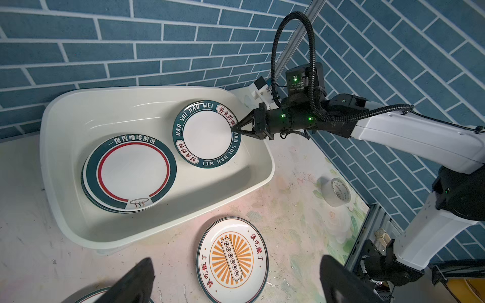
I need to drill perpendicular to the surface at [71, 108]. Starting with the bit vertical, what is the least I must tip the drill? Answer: About 72 degrees.
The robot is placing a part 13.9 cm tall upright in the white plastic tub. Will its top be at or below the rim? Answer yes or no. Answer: No.
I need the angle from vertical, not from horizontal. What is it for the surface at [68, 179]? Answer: About 7 degrees.
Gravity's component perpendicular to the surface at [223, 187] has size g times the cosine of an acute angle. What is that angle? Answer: About 1 degree.
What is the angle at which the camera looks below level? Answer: About 47 degrees.
